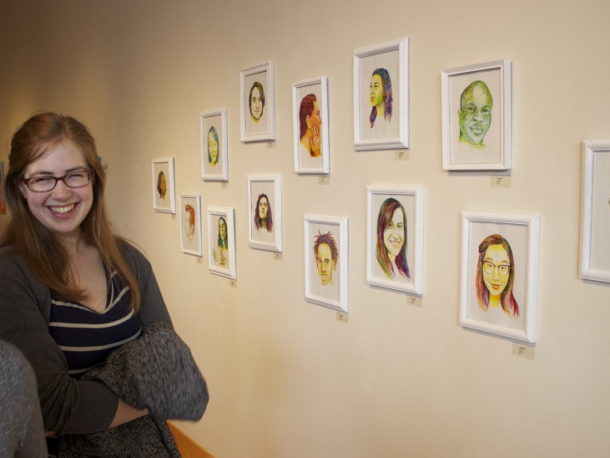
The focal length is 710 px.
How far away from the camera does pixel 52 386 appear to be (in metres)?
1.66

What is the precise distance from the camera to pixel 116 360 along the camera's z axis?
1.79 metres

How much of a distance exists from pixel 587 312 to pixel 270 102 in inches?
74.1

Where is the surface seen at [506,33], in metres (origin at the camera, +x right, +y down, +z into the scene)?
(0.63, -0.61, 2.25)

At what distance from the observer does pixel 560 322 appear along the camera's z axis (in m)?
2.16

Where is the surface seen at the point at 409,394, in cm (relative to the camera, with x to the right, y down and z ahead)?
(40, 64, 276)

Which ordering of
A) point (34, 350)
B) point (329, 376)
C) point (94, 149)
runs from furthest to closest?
1. point (329, 376)
2. point (94, 149)
3. point (34, 350)

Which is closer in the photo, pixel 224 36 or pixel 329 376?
pixel 329 376

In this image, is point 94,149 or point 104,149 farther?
point 104,149

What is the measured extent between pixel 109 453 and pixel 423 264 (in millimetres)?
1334

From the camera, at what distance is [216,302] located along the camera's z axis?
4.24 meters

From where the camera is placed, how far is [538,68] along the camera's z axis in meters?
2.16

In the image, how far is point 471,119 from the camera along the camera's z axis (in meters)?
2.37

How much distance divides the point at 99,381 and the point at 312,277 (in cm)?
164

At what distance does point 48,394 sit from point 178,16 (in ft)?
10.6

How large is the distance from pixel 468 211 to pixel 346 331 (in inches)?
36.6

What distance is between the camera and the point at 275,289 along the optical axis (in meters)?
3.61

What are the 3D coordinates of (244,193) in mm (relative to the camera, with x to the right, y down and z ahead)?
(-331, -192, 3826)

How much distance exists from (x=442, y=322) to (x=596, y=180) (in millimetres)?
808

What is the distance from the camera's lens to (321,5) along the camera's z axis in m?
3.07

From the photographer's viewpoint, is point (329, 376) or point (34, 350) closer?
point (34, 350)

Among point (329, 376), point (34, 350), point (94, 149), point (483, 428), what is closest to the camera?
point (34, 350)

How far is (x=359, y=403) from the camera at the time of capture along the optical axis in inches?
120
